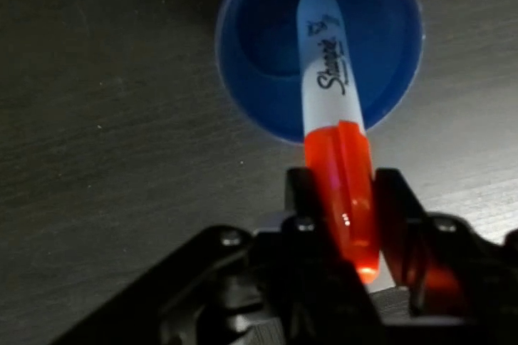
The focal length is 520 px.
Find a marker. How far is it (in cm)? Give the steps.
Position in the image: (338, 155)
Endpoints: (304, 138), (364, 132)
Apparent size = sqrt((364 - 304)^2 + (138 - 132)^2) = 60 px
Physical size ≈ 2.0 cm
Distance = focal length * physical size / apparent size = 520 * 2.0 / 60 = 17.3 cm
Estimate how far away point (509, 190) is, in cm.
30.6
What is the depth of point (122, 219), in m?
0.287
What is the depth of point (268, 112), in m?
0.211
